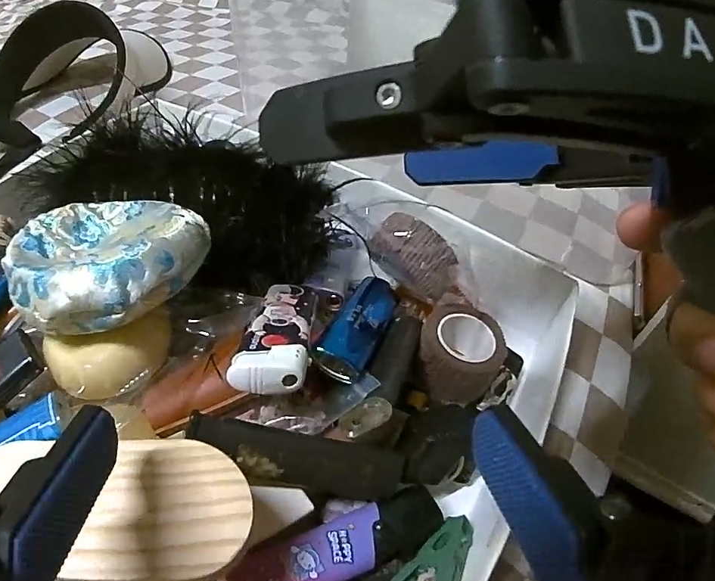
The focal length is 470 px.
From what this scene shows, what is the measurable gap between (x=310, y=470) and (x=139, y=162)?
0.166m

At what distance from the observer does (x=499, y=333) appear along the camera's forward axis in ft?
0.701

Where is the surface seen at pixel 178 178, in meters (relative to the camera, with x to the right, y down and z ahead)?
(-0.084, -0.054, 0.206)

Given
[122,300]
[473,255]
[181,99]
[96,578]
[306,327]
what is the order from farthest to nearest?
[181,99] > [473,255] > [306,327] > [122,300] > [96,578]

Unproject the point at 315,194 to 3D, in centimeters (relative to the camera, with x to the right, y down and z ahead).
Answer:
(-1.9, -4.4, 21.2)

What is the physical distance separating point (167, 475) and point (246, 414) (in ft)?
0.175

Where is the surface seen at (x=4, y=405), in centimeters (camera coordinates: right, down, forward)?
(-13.8, 4.7, 14.2)

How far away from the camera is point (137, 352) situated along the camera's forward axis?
0.526 ft

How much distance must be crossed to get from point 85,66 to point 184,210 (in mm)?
420

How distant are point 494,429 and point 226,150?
0.578 feet

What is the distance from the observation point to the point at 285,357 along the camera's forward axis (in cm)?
15.1

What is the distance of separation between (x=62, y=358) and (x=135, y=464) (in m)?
0.066

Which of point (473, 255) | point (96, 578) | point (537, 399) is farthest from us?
point (473, 255)

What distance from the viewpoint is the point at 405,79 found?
0.080 m

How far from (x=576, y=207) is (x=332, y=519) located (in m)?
0.316

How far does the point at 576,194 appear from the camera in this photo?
370mm

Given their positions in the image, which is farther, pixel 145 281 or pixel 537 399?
pixel 537 399

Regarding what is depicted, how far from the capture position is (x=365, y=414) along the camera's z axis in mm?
160

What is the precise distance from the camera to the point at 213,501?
0.379ft

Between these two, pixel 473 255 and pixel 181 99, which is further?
pixel 181 99

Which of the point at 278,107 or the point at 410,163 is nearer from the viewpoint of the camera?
the point at 278,107

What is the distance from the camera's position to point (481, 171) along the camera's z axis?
0.169m

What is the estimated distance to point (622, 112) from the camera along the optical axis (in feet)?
0.178
